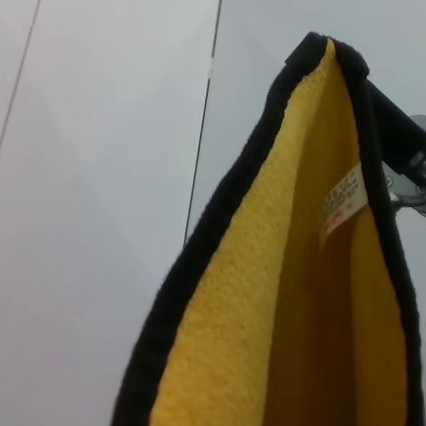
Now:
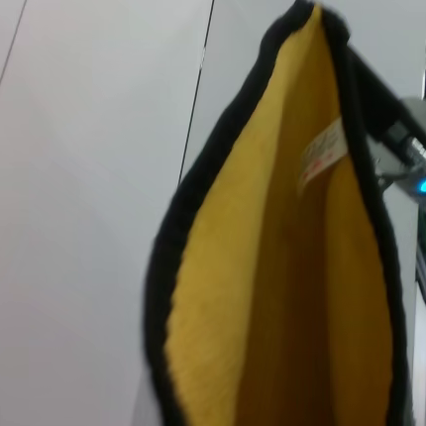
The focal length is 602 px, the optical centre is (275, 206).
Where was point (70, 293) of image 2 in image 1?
[85, 309]
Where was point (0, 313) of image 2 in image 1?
[16, 332]
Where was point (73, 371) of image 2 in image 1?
[90, 387]
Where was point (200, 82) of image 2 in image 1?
[209, 93]
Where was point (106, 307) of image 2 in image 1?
[121, 322]
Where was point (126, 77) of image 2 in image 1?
[135, 91]
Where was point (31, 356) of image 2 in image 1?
[47, 373]
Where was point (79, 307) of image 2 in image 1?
[94, 323]
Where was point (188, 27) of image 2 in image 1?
[195, 39]
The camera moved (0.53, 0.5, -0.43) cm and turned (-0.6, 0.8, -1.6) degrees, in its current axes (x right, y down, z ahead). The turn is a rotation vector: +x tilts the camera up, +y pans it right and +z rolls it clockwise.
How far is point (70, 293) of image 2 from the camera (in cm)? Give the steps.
In image 1: (85, 309)
Lens distortion: small
Corrected for the turn = (85, 309) rotated by (0.6, -0.8, 1.6) degrees = (73, 298)
Parallax in y = 298 − 293 = 5 px, too small to triangulate
Depth by eye ≈ 77.1 cm
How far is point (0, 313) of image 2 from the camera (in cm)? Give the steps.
In image 1: (16, 332)
Lens distortion: small
Corrected for the turn = (16, 332) rotated by (0.6, -0.8, 1.6) degrees = (3, 319)
Parallax in y = 319 − 313 = 6 px, too small to triangulate
Depth by eye ≈ 66.6 cm
